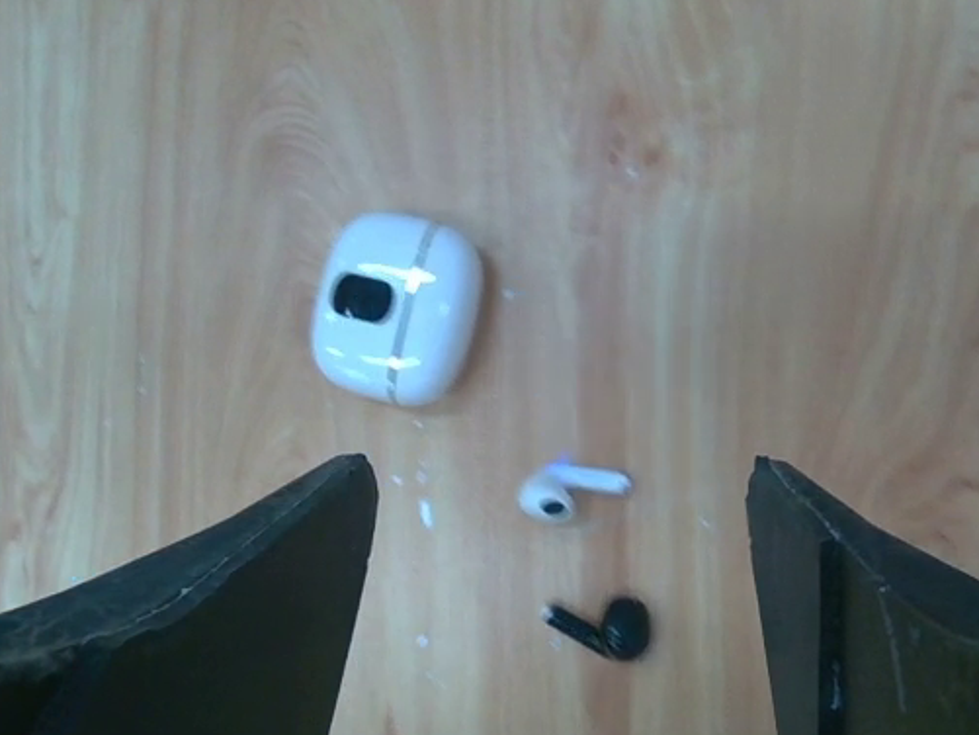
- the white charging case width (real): 4.4 cm
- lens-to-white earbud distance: 23.7 cm
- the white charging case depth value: 23.1 cm
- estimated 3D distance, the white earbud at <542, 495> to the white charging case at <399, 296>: 6.8 cm
